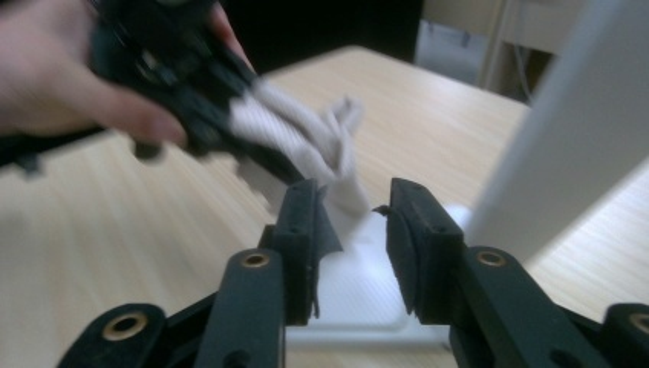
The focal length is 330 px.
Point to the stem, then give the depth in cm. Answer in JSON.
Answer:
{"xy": [567, 138], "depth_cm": 9.1}

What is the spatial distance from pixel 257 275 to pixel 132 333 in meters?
0.02

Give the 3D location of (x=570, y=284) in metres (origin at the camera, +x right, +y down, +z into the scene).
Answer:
(0.185, 0.075, 0.248)

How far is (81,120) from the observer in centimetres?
17.8

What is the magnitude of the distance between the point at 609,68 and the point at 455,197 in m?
0.26

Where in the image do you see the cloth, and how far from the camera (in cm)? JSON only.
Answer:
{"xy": [306, 141], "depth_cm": 17.9}

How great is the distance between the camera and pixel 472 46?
7.535ft

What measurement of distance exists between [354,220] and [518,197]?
0.10 metres

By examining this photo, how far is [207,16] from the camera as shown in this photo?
0.545ft

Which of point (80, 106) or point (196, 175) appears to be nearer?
point (80, 106)

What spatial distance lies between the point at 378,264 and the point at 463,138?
0.22 metres

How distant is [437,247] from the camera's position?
0.243 feet

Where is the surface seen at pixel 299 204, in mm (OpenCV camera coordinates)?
(-7, 5, 88)

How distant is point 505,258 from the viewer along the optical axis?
0.07m

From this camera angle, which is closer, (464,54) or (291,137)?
(291,137)

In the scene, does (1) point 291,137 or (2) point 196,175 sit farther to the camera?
(2) point 196,175

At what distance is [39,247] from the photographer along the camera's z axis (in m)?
0.30

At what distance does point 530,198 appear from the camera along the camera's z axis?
0.11 metres

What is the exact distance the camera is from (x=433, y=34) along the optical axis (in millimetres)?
2504
